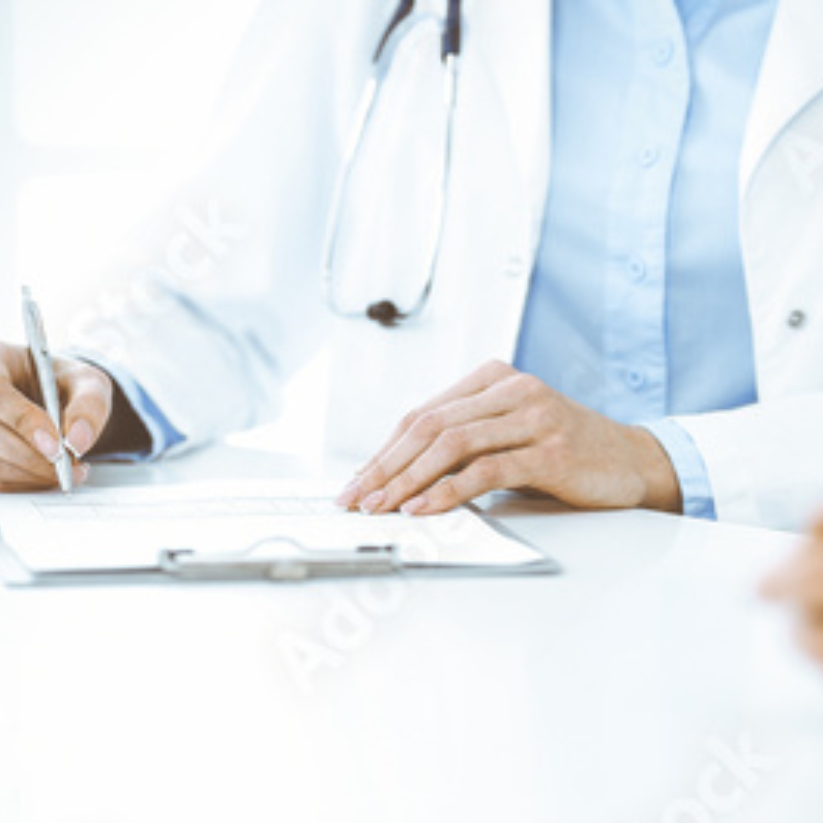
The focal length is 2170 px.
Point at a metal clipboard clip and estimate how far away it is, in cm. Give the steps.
Position in the image: (281, 563)
Endpoints: (163, 563), (402, 563)
Apparent size = 402 - 163 = 239 px
Real size ≈ 9.1 cm
Depth = focal length · real size / apparent size = 2170 · 9.1 / 239 = 82.6 cm
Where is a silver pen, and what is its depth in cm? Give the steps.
Position in the image: (45, 383)
Endpoints: (23, 287), (69, 489)
Apparent size = √((69 - 23)² + (489 - 287)²) = 207 px
Real size ≈ 9.3 cm
Depth = focal length · real size / apparent size = 2170 · 9.3 / 207 = 97.5 cm
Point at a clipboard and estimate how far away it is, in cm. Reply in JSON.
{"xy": [246, 560], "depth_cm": 82.1}
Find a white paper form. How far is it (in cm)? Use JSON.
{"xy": [228, 526], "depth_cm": 90.1}
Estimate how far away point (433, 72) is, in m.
1.222
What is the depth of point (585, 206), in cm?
120.2
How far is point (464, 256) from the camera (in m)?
1.206
